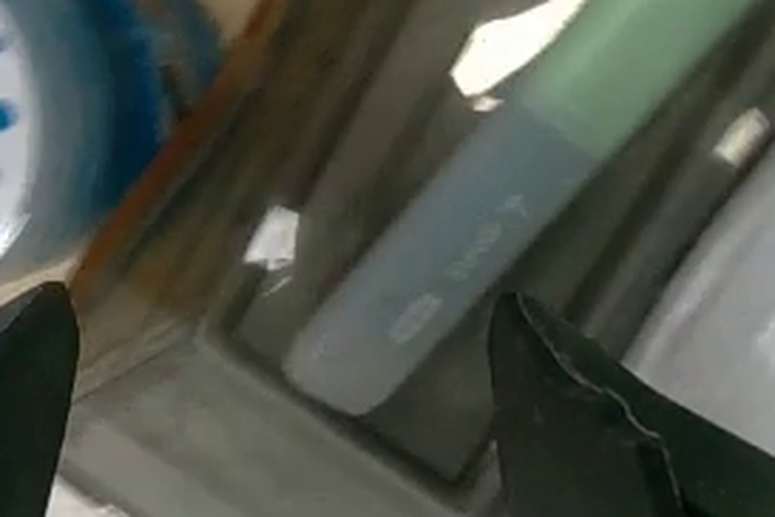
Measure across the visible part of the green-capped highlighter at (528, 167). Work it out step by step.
Actual size ≈ 1.9 cm
Edges: (483, 125), (566, 203)
Size in pixels = √((566 - 483)² + (203 - 125)²) = 114 px
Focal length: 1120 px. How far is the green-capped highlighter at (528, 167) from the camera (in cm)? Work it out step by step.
Depth = focal length × actual size / size in pixels = 1120 × 1.9 / 114 = 18.7 cm
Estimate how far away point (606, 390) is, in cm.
10.7
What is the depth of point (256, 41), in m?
0.191
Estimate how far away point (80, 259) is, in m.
0.189
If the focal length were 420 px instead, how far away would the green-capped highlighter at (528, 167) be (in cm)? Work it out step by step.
Depth = focal length × actual size / size in pixels = 420 × 1.9 / 114 = 7.0 cm
